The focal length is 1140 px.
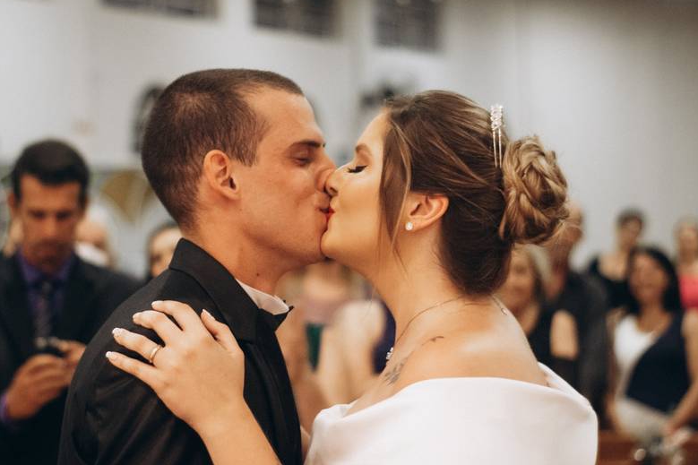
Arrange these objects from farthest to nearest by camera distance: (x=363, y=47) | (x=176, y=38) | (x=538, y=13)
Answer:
1. (x=363, y=47)
2. (x=176, y=38)
3. (x=538, y=13)

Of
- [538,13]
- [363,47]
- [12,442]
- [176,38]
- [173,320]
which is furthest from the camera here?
[363,47]

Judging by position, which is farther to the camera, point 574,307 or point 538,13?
point 538,13

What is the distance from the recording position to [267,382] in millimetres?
2021

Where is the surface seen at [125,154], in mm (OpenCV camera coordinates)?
(-1937, -677, 9844)

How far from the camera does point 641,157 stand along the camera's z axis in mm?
5524

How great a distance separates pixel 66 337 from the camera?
3.07m

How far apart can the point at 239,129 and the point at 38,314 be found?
1.26 meters

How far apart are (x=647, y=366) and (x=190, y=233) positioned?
428 cm

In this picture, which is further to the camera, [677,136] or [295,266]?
[677,136]

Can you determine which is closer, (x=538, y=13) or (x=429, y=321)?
(x=429, y=321)

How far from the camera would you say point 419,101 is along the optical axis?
2.18 meters

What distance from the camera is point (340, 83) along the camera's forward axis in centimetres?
1204

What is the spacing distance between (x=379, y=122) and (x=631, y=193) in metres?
4.17

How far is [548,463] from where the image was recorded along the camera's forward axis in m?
2.00

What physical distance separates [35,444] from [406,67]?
9870 mm

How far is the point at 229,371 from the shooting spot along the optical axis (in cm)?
189

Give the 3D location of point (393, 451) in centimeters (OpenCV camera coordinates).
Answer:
(8, 37, 191)

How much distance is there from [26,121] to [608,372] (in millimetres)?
5577

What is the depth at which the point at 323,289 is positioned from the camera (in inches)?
206

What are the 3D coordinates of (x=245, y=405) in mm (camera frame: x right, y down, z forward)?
(-171, 286, 1884)

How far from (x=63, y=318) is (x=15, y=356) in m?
0.16

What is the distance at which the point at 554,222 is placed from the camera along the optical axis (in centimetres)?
209
